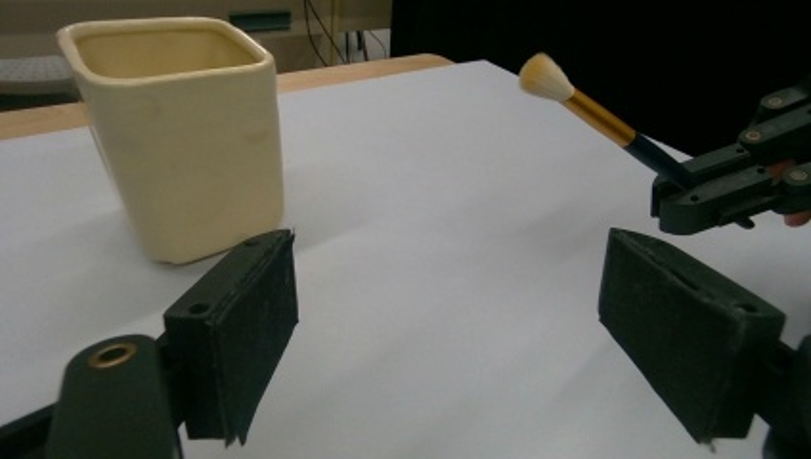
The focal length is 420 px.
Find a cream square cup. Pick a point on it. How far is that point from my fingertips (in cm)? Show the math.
Where the fingertips would meet: at (441, 257), depth ≈ 11.4 cm
Cream square cup: at (176, 75), depth ≈ 17.2 cm
Ahead = object depth - fingertip depth = 17.2 - 11.4 = 5.8 cm
Right of the fingertips ≈ -10.5 cm
Down from the fingertips ≈ -7.2 cm
Total distance = √(ahead² + right² + down²) = √(5.8² + (-10.5)² + (-7.2)²) = 14.0 cm
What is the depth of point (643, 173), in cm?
40.2
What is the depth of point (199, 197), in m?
0.212
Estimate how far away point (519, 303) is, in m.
0.251
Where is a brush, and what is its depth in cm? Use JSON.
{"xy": [544, 81], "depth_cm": 12.5}
